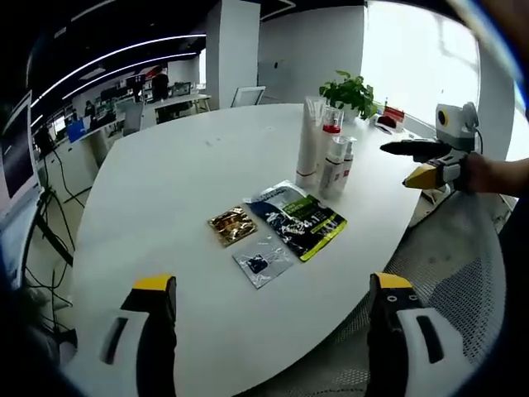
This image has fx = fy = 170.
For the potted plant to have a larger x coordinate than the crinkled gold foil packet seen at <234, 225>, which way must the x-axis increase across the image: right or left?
Right
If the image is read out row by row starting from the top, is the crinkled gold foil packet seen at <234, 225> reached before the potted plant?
No
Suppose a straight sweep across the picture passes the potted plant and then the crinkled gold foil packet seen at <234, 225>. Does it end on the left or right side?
Left
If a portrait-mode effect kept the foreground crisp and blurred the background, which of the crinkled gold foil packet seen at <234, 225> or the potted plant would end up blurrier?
The potted plant
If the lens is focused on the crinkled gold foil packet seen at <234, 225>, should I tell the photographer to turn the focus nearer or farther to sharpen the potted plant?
Farther
